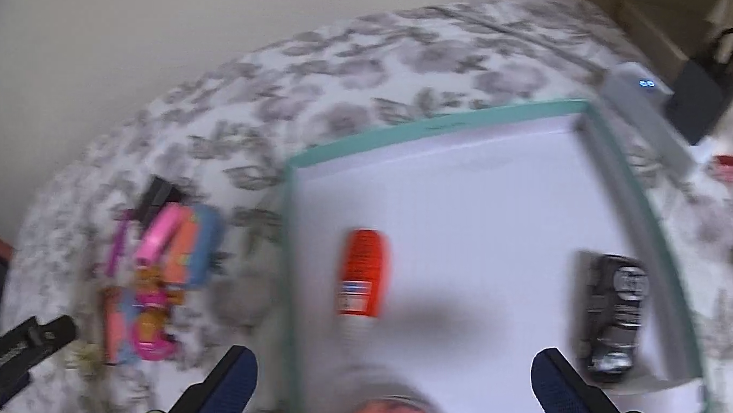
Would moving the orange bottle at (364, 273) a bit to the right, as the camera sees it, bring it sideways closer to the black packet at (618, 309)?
yes
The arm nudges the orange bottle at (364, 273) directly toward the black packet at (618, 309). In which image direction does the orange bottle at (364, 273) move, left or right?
right
